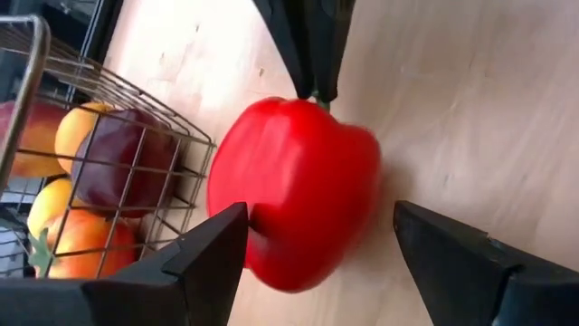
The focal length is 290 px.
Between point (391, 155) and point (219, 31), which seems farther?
point (219, 31)

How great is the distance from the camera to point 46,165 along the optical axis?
29.5 centimetres

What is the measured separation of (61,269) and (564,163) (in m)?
0.304

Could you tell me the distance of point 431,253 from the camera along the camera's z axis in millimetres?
80

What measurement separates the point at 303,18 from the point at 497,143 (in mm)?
106

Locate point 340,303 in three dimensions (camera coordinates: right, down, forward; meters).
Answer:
(0.027, 0.076, 0.162)

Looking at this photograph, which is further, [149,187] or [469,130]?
[149,187]

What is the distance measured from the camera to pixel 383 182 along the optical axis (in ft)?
0.528

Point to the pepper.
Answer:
(298, 190)

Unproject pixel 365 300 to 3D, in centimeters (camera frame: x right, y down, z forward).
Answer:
(3.9, 7.1, 15.5)

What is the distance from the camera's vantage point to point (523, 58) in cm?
13.6

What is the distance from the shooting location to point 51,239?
21.7cm

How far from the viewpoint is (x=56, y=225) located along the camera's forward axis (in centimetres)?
22.2

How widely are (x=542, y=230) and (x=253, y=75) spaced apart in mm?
195

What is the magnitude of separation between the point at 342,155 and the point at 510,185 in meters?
0.084

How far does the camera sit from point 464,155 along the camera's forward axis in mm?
142

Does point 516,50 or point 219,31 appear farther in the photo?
point 219,31

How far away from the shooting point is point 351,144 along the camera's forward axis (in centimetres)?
11.3
